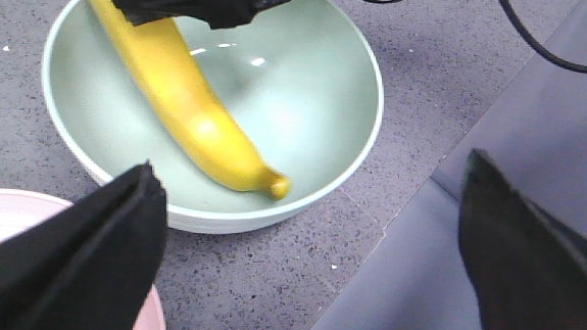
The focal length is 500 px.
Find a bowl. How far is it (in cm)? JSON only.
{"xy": [296, 75], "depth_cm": 38.2}
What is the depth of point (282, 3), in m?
0.254
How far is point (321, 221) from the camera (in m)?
0.359
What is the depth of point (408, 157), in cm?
41.6
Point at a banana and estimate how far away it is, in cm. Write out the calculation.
Location: (153, 49)
Opposite edges: (140, 88), (189, 55)
Apparent span = sqrt((189 - 140)**2 + (88 - 55)**2) = 59 px
True span ~ 3.5 cm
Depth = focal length * true span / apparent span = 500 * 3.5 / 59 = 29.7 cm
